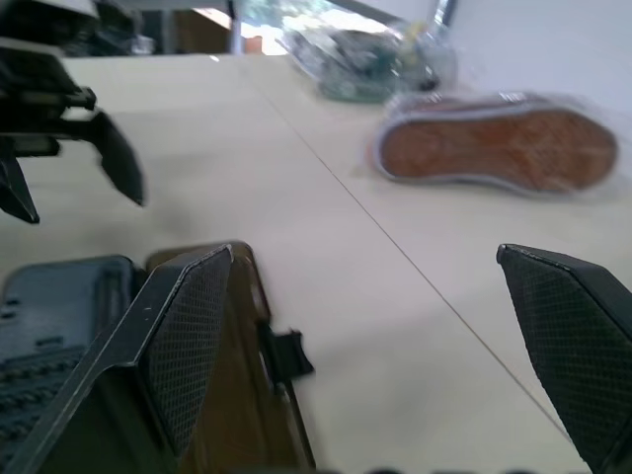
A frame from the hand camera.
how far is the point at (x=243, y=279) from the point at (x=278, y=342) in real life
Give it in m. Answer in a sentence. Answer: It comes to 0.059 metres.
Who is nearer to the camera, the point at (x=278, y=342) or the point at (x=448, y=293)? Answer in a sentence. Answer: The point at (x=278, y=342) is closer to the camera.
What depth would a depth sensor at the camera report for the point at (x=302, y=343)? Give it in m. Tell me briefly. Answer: Estimated at 0.272 metres.
